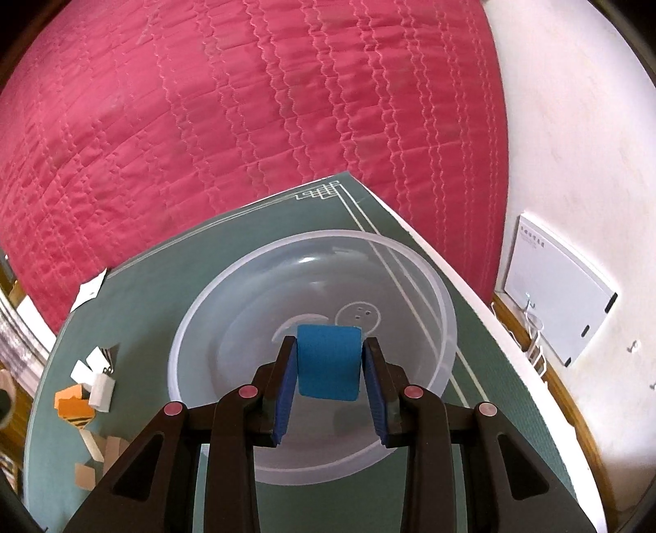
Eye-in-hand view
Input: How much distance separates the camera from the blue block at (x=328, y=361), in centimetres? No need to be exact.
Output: 11 centimetres.
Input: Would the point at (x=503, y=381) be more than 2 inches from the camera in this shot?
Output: Yes
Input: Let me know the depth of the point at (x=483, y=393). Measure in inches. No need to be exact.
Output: The point at (x=483, y=393) sits about 5 inches away.
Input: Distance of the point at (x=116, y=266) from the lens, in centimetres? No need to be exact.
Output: The point at (x=116, y=266) sits about 47 centimetres away.
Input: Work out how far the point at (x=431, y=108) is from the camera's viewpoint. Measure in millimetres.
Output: Approximately 434 millimetres.
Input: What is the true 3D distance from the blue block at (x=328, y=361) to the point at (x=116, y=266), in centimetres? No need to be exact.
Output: It comes to 66 centimetres.
